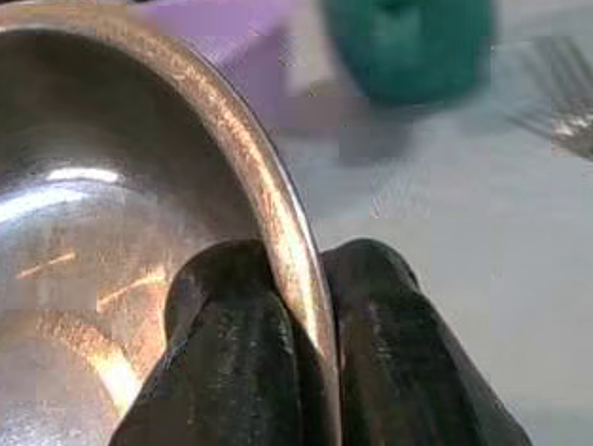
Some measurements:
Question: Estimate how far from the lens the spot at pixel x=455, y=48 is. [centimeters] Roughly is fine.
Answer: 33 centimeters.

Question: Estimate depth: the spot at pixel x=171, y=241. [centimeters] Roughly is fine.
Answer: 14 centimeters.

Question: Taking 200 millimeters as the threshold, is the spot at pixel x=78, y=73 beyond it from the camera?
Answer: No.

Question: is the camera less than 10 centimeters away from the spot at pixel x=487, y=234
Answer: No.

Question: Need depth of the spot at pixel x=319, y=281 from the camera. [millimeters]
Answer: 80 millimeters.

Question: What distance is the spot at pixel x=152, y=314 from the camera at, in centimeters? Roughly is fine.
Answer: 13 centimeters.

